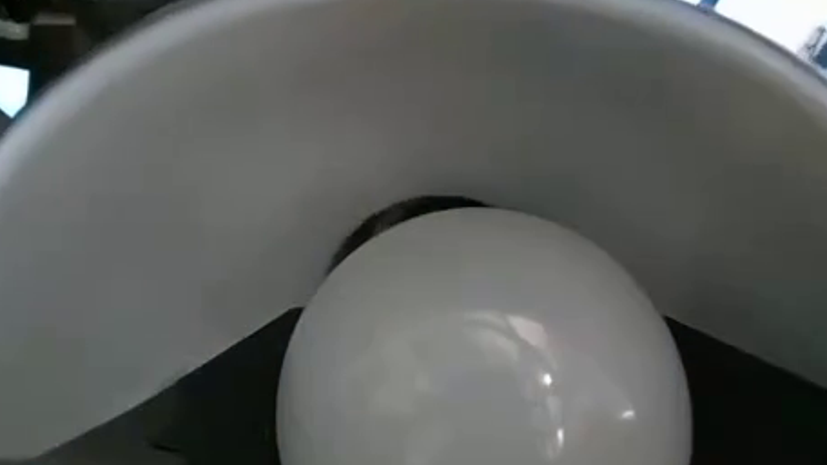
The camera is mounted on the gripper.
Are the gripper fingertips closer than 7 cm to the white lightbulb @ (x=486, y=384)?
yep

